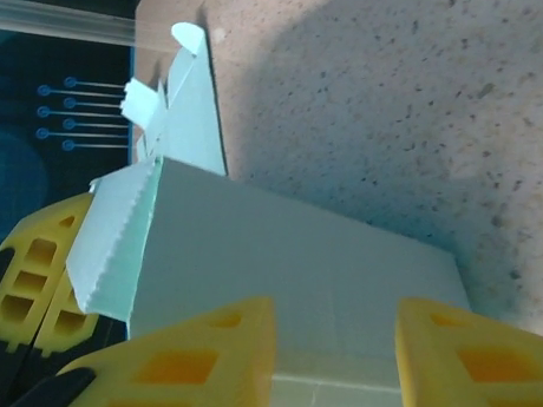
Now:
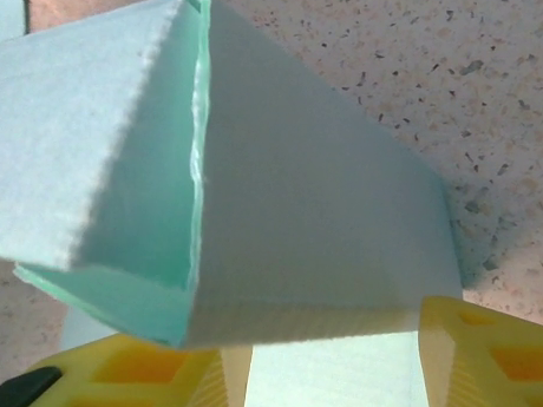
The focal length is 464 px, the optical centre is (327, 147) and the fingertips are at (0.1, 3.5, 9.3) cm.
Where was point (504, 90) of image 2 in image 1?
[512, 109]
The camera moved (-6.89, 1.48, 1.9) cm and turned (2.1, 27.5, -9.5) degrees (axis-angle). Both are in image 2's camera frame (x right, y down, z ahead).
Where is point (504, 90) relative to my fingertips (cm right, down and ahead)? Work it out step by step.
Same point in image 1: (512, 109)
Lens distortion: small
Without the rotation = (512, 109) rotated by (-2.1, -27.5, 9.5) degrees = (283, 139)
Shift in x = 283 - 504 = -221 px
Pixels from centre = 283 - 327 = -44 px
Depth = (focal length × move right - pixels from centre × move ahead) / shift = (464 × (-6.89) - (-44) × 1.9) / (-221) = (-3196.96 - (-83.6)) / (-221) = -3113.36 / (-221) = 14.1 cm
Right of the camera = (x - centre x) × depth / focal length = (504 - 327) × 14.1 / 464 = 5.4 cm
Down from the camera = (y - centre y) × depth / focal length = (90 - 147) × 14.1 / 464 = -1.7 cm
From the fingertips = (right, down, depth) - fingertips = (5.4, -1.7, 14.1) - (0.1, 3.5, 9.3) = (5.3, -5.2, 4.8) cm
If I closed now, would that point be between the fingertips? no
